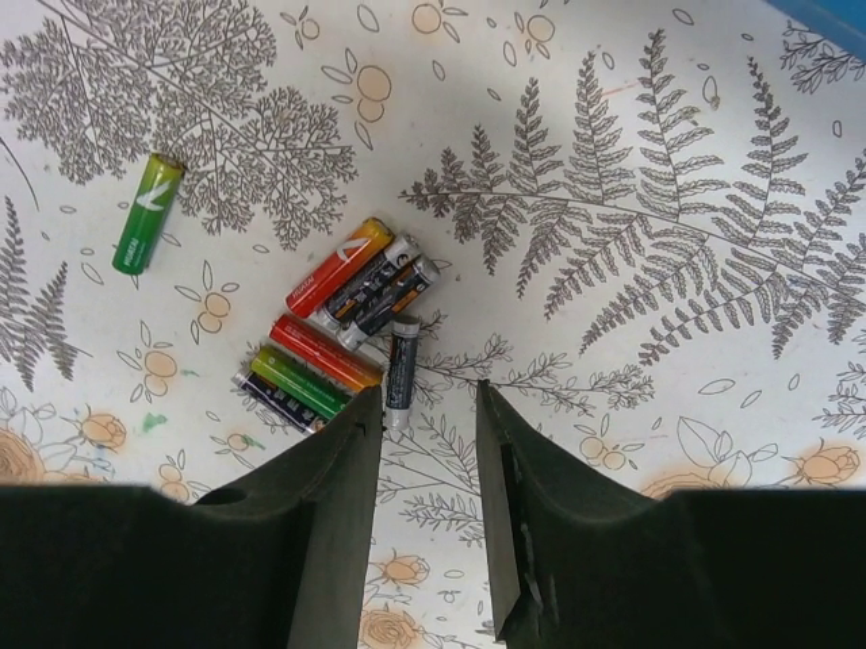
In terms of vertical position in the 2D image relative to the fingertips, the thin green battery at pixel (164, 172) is further up.
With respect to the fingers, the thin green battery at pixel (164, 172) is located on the left.
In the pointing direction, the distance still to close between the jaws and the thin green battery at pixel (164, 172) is 7 centimetres.
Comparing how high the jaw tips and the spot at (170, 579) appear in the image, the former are higher.
